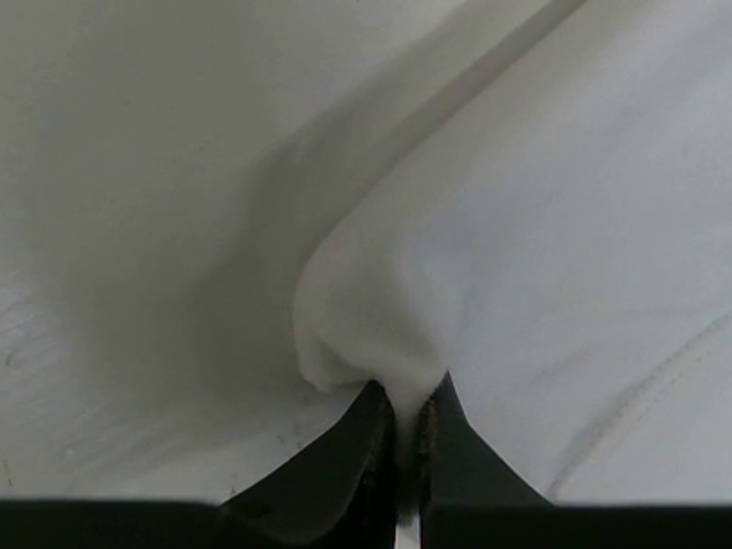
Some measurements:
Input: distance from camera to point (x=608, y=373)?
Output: Roughly 17.7 cm.
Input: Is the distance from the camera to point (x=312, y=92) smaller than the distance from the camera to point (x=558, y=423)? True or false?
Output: True.
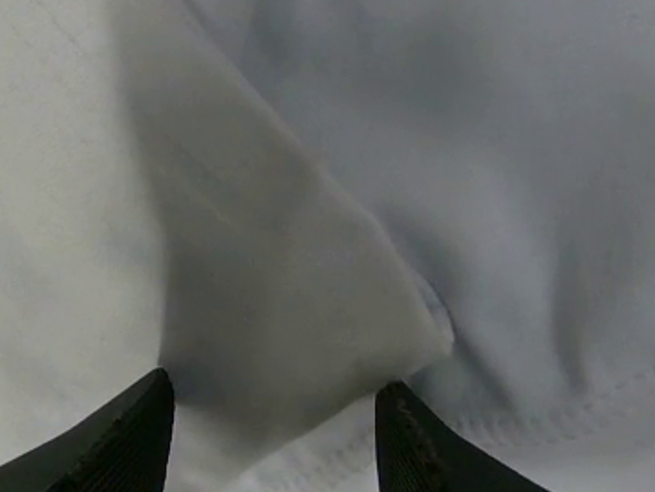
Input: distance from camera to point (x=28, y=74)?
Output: Roughly 14.1 cm.
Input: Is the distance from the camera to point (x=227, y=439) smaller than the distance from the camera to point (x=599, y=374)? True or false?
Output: False.
